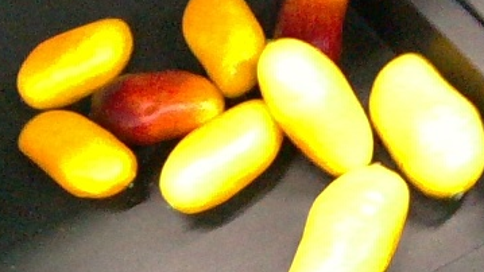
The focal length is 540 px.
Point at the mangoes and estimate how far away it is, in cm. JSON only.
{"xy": [220, 154], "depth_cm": 39.8}
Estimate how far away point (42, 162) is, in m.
0.457
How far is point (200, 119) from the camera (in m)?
0.431
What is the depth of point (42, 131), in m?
0.455
